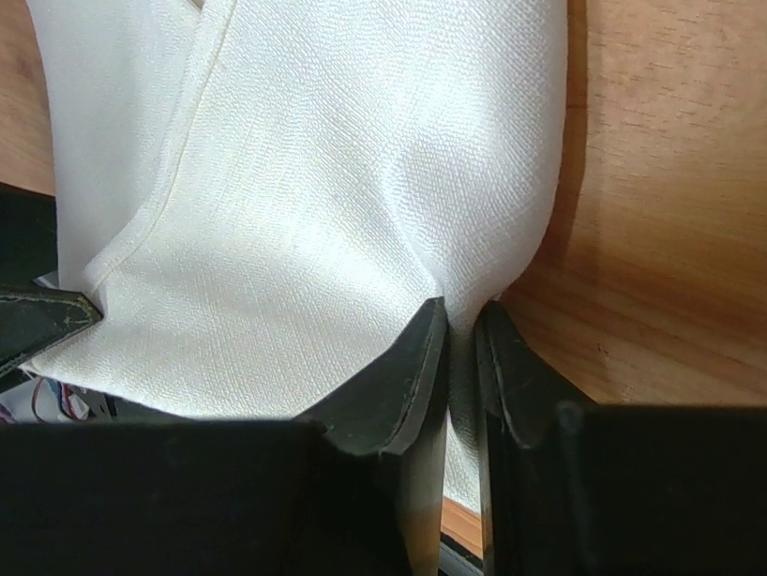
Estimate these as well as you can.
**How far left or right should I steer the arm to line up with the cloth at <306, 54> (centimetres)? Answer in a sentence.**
The off-center distance of the cloth at <306, 54> from the gripper centerline is 4.0 cm to the left.

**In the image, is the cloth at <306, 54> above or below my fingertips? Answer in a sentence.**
The cloth at <306, 54> appears above the fingertips in the image.

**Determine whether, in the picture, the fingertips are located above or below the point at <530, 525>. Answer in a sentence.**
The fingertips appear above the point at <530, 525> in the picture.

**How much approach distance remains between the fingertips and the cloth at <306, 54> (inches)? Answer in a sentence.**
In the gripper's forward direction, the gap from the tips to the cloth at <306, 54> measures 2.2 in.

